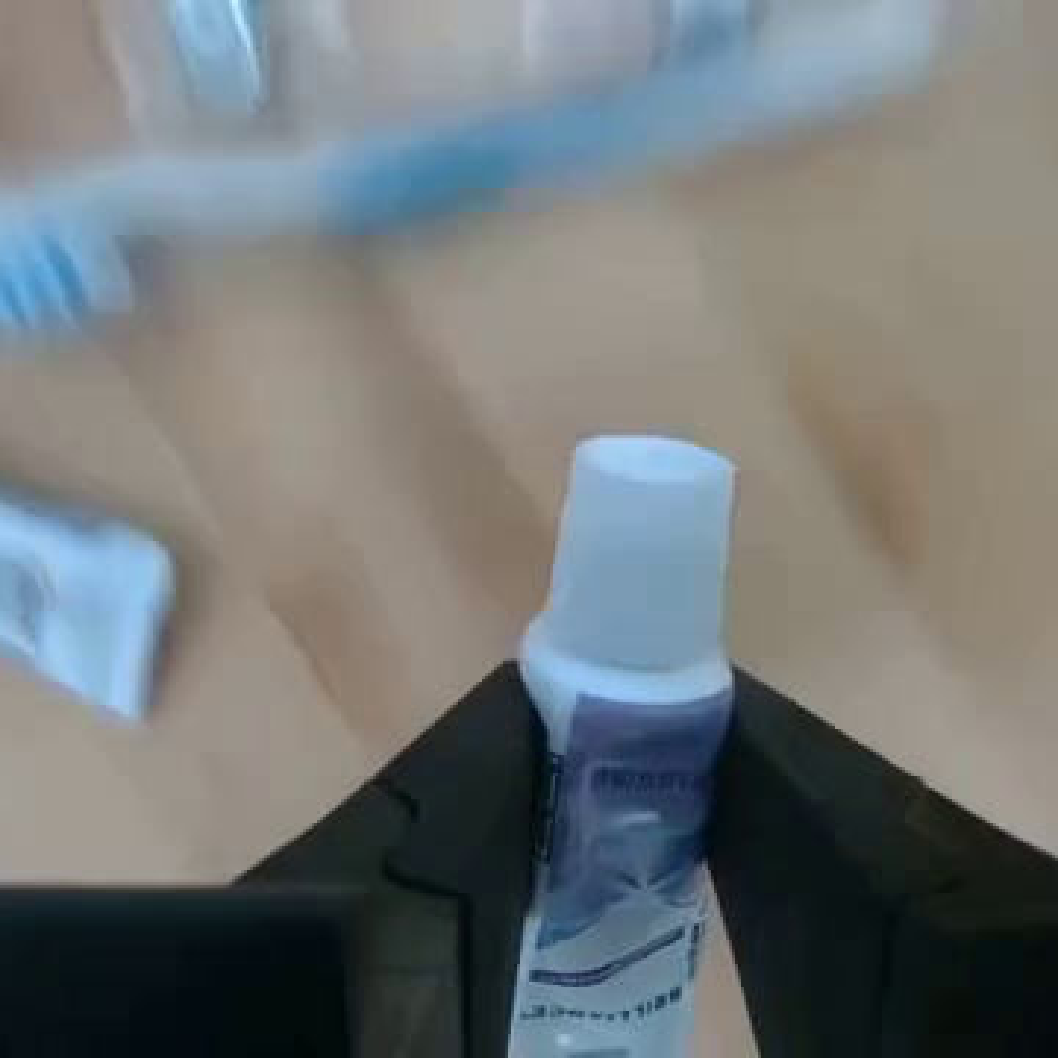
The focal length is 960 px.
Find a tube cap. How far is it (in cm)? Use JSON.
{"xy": [633, 601], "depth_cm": 9.0}
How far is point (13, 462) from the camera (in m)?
0.173
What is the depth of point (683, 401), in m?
0.147
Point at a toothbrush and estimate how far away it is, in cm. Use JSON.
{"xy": [7, 265], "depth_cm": 15.2}
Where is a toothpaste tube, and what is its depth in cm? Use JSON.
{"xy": [27, 574], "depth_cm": 16.3}
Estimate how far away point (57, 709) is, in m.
0.182
